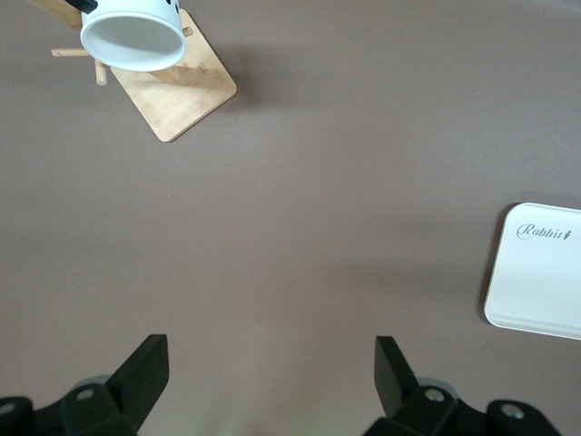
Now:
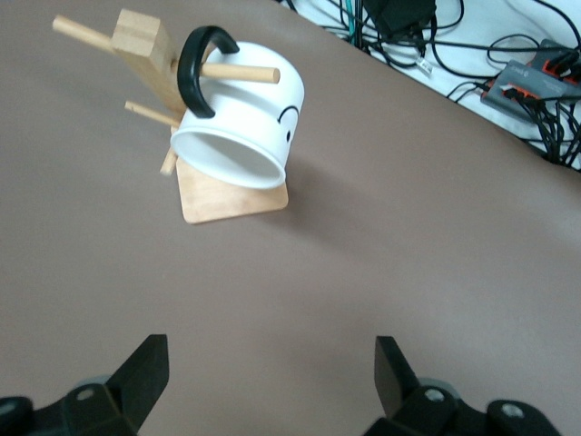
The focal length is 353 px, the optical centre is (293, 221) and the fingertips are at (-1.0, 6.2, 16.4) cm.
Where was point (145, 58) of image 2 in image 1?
out of view
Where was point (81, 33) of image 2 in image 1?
out of view
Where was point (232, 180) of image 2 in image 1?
[155, 67]
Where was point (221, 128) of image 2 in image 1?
[107, 10]
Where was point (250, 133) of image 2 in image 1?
[129, 5]
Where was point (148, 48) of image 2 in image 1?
out of view
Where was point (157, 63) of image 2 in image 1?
out of view
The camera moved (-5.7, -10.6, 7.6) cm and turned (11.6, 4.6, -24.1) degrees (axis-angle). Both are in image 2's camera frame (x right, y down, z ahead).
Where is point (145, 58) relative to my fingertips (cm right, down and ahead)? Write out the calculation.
Same point in image 1: out of view, so can't triangulate
Estimated depth ≈ 21.1 cm
Right of the camera ≈ -8.9 cm
Down from the camera ≈ -9.9 cm
Offset = (right, down, depth) − fingertips = (-8.9, -9.9, 21.1) − (-1.0, 6.2, 16.4) = (-7.9, -16.1, 4.7) cm
If I closed now, would that point be between the fingertips? no
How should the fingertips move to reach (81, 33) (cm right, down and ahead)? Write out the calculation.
Same point in image 1: out of view, so can't triangulate
Estimated depth ≈ 22.1 cm
Right of the camera ≈ -13.4 cm
Down from the camera ≈ -12.0 cm
Offset = (right, down, depth) − fingertips = (-13.4, -12.0, 22.1) − (-1.0, 6.2, 16.4) = (-12.4, -18.2, 5.7) cm
If I closed now, would that point be between the fingertips? no
